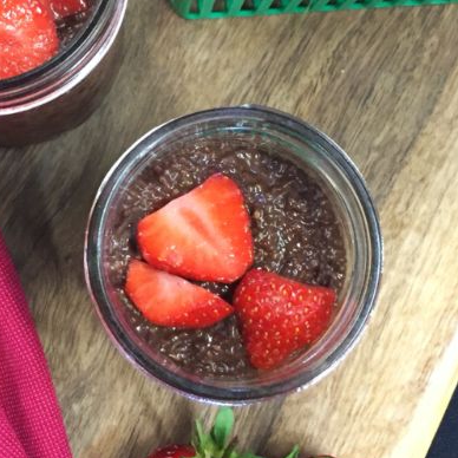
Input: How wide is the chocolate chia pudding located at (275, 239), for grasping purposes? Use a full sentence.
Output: The chocolate chia pudding located at (275, 239) has a width of 6.6 centimeters.
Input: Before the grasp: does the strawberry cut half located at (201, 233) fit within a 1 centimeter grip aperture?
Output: No.
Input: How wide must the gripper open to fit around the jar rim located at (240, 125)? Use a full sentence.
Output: For the jar rim located at (240, 125), the width is 8.2 centimeters.
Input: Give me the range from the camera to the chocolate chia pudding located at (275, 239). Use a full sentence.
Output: The estimated depth of the chocolate chia pudding located at (275, 239) from the camera is 41.5 centimeters.
